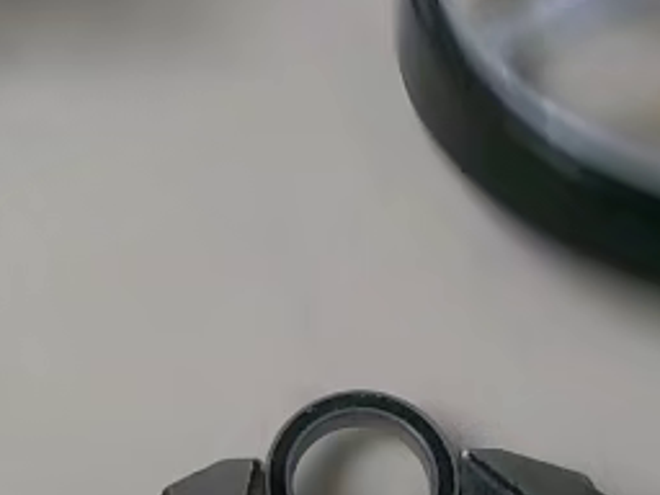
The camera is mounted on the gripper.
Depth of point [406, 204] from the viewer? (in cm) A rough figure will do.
About 13 centimetres.
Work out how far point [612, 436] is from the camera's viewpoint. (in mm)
About 114 millimetres.
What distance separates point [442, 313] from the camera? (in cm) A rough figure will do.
About 12 centimetres.
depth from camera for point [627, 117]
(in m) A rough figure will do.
About 0.13 metres.
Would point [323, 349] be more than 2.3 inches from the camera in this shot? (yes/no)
Yes.
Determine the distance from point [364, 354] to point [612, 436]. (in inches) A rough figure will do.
About 1 inch.
